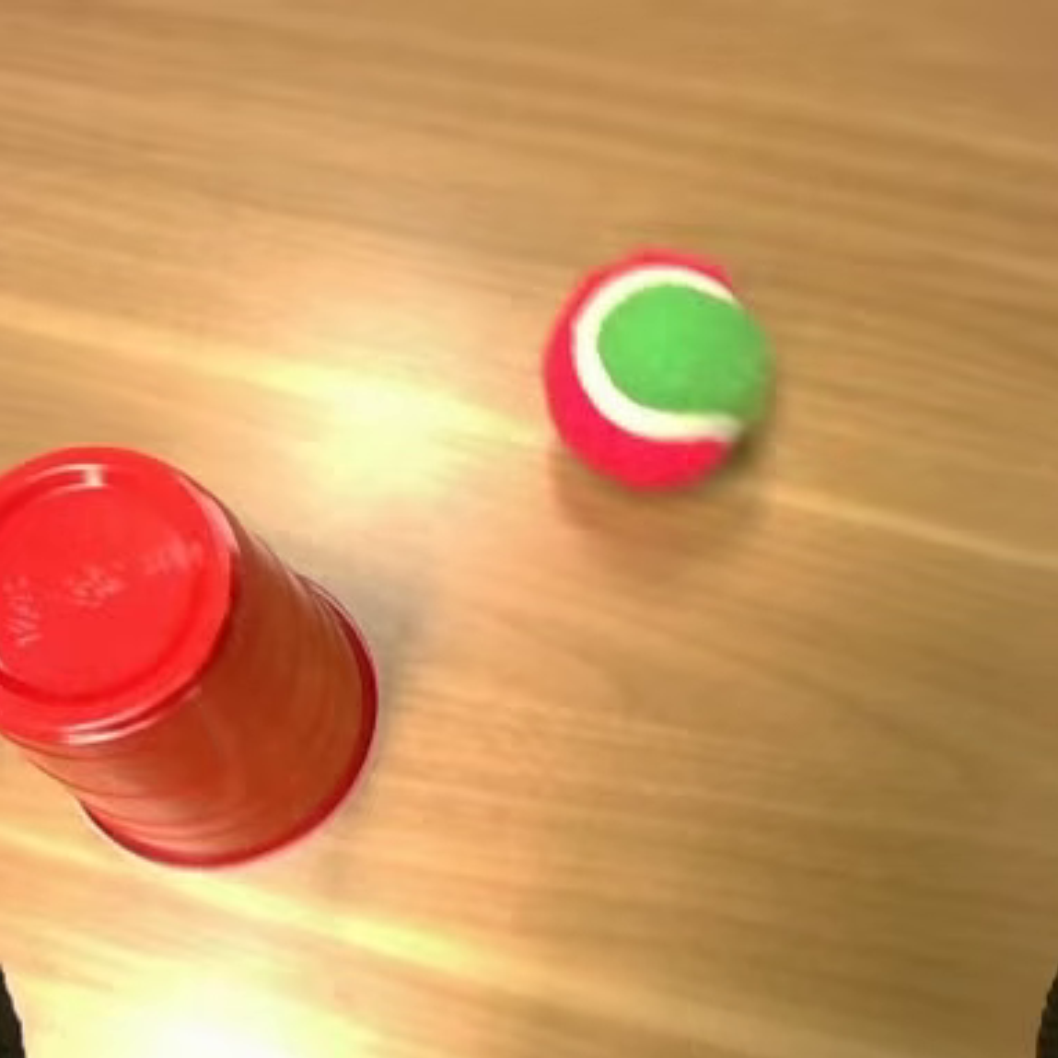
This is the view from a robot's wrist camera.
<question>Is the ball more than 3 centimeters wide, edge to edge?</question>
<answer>Yes</answer>
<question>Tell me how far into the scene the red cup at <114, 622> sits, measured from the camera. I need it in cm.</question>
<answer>21.4 centimeters</answer>
